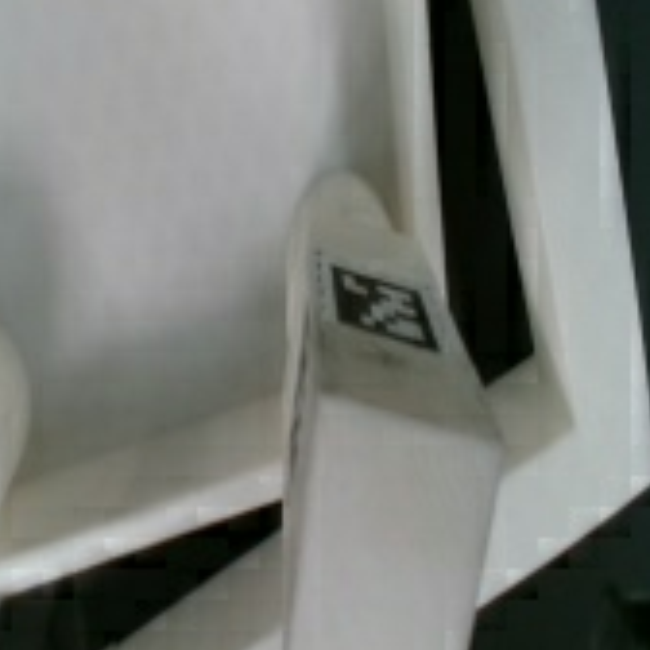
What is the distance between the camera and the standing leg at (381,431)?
94 millimeters
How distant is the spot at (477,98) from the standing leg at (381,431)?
102 millimeters
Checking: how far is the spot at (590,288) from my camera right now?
161 millimeters
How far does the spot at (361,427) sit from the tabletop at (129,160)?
105 millimeters
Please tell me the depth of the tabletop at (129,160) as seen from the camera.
172 millimeters
